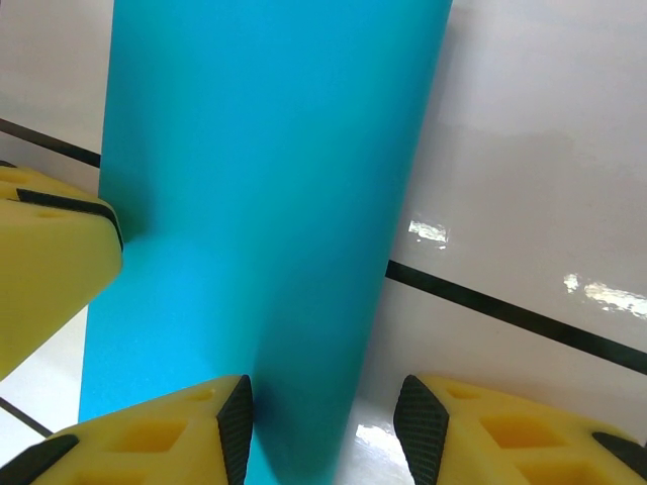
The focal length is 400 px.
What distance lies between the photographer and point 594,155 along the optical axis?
0.072 m

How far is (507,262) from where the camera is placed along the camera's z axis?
7.9cm

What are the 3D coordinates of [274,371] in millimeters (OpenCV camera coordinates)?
(-12, 30, 98)

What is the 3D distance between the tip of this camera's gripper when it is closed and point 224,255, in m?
0.042

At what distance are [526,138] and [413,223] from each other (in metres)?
0.027

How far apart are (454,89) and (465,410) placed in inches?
2.39

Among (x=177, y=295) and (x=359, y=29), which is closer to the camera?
(x=359, y=29)

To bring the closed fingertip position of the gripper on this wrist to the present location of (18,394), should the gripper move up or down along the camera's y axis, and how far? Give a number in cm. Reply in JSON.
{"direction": "down", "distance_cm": 1.9}

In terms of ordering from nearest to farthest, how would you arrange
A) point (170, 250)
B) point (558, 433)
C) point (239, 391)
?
point (558, 433) < point (239, 391) < point (170, 250)

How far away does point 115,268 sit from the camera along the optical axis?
10.0 centimetres

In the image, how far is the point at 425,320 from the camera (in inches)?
3.42

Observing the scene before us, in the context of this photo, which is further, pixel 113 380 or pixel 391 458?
pixel 113 380

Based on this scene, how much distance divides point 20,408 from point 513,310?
6.62 inches

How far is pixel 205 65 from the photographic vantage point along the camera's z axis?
9.6 centimetres

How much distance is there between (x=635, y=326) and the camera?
0.240ft

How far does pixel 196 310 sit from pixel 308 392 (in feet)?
0.120

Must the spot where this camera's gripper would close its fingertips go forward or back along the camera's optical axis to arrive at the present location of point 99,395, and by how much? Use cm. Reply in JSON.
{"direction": "forward", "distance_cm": 3.3}

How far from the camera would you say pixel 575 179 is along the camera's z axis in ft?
0.241

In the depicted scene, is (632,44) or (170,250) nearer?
(632,44)

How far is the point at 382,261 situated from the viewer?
0.086 m

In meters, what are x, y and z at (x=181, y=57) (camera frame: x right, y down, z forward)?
(-0.035, -0.047, 0.099)

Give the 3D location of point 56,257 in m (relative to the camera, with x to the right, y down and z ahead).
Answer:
(-0.057, 0.002, 0.085)

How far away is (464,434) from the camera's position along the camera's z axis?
64mm

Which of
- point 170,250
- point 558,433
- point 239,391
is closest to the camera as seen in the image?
point 558,433

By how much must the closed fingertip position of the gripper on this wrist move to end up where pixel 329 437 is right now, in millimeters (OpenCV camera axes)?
(-1, 12, 4)

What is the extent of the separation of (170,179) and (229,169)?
2.0cm

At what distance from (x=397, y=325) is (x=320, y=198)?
0.033 meters
